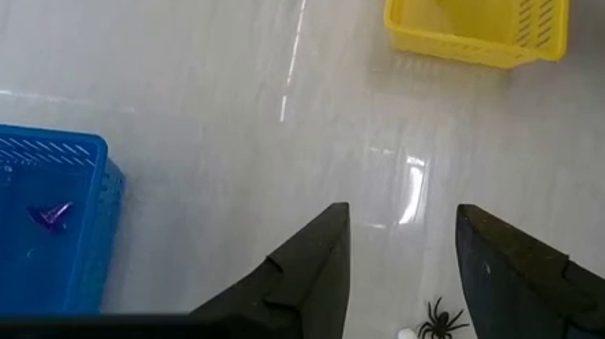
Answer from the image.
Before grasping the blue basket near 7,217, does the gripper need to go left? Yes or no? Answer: yes
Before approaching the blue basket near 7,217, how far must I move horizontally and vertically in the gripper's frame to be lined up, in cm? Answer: left 23.2 centimetres, down 7.8 centimetres
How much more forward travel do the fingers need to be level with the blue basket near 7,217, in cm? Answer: 14.2 centimetres
